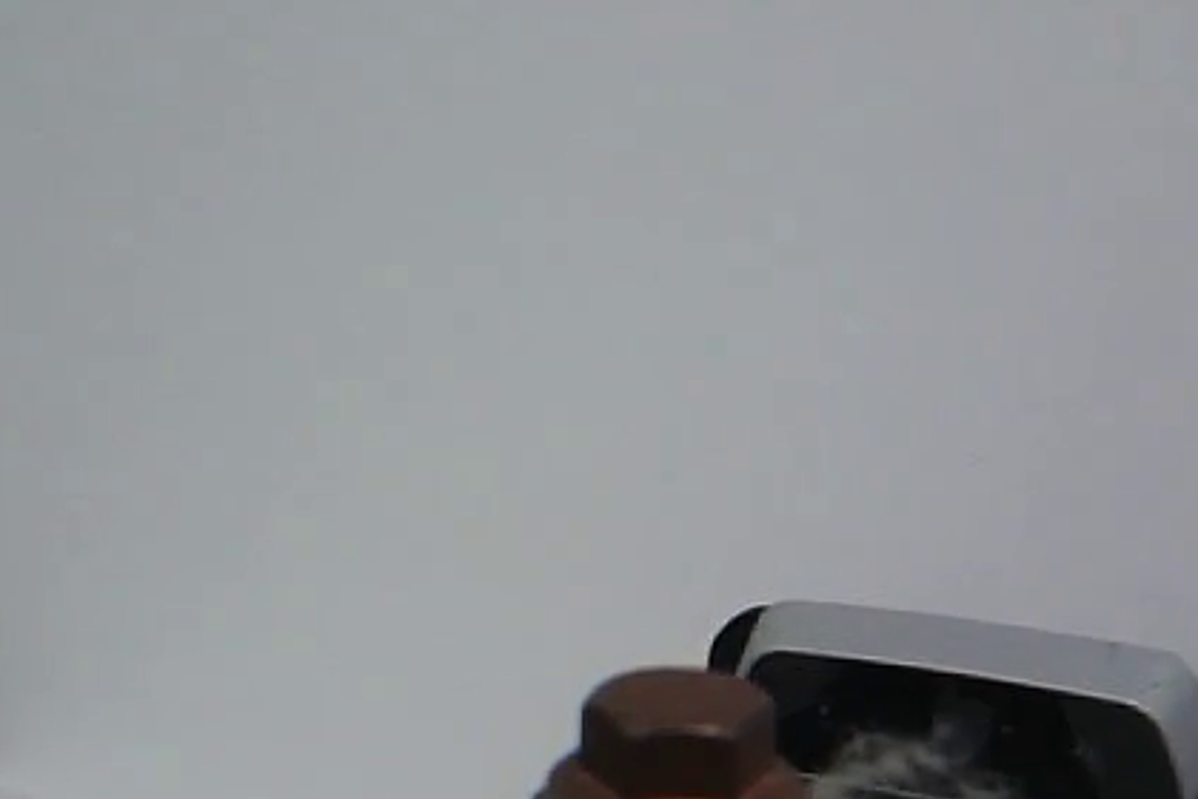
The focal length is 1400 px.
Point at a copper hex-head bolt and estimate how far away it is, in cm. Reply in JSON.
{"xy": [677, 769], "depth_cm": 10.7}
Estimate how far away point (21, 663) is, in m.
0.749
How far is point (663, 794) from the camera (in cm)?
10.7
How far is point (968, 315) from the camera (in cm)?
58.0
